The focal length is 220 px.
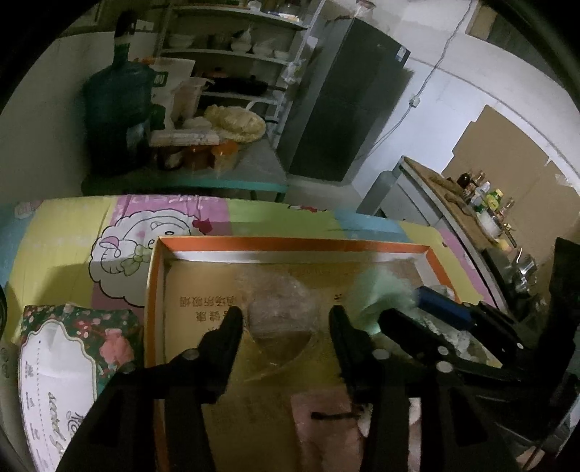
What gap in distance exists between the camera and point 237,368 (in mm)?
129

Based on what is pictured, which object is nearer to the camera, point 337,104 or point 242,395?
point 242,395

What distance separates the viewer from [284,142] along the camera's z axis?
6.051 feet

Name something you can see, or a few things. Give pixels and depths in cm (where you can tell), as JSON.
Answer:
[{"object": "patchwork cartoon cloth", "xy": [120, 232], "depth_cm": 16.0}, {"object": "shallow cardboard box", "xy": [290, 244], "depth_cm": 17.8}, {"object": "floral-printed pack", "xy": [75, 363]}]

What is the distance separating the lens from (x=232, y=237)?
0.155 m

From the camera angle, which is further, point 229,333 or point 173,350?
point 173,350

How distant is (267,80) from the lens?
4.756ft

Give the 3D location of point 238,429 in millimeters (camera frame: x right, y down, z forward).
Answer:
(-30, 107, 102)

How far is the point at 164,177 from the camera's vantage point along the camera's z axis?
0.646 m

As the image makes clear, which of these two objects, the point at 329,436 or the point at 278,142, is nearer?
the point at 329,436

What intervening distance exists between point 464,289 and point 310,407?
32.7 cm

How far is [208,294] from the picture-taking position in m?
0.154

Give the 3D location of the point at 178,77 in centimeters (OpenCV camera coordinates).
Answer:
(-49.5, -79.9, 67.8)

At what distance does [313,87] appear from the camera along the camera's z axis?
1329 mm

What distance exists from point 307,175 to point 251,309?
1.946 m

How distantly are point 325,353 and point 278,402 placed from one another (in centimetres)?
5.1

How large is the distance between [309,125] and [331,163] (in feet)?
1.623

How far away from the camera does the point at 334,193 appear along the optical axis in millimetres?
1959
